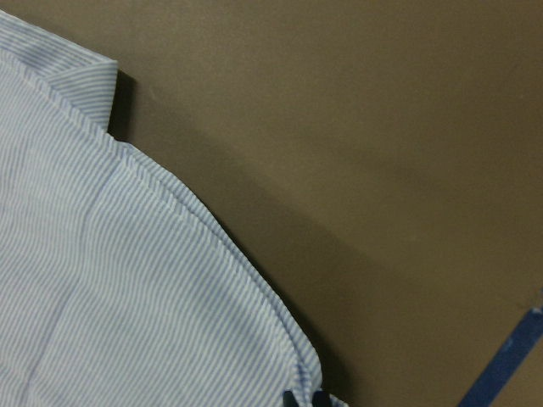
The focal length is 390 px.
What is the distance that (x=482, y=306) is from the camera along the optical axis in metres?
0.165

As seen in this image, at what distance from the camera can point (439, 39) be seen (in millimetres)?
172

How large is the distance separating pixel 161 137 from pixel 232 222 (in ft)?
0.184

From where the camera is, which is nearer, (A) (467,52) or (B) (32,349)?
(A) (467,52)

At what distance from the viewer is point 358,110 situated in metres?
0.178

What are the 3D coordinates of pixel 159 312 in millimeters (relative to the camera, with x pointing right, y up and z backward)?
(-51, -49, -176)

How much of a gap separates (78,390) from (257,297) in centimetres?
10.5

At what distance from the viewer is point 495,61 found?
16.7 cm

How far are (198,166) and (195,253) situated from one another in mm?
44

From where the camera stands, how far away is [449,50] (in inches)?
6.74

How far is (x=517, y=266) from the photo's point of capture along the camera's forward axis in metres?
0.163

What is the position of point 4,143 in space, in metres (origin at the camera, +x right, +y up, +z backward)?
(-0.140, 0.031, -0.205)

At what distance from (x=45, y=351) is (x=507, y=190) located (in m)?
0.229

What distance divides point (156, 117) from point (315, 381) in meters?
0.142

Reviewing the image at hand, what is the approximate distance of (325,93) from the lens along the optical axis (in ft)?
0.594

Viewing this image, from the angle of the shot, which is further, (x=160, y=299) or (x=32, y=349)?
(x=32, y=349)

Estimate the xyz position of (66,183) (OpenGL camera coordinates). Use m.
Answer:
(-0.101, 0.009, -0.193)

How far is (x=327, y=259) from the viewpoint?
178 millimetres

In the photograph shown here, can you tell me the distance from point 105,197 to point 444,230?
155mm

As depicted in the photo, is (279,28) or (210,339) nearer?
(210,339)

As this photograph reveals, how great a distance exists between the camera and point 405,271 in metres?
0.171
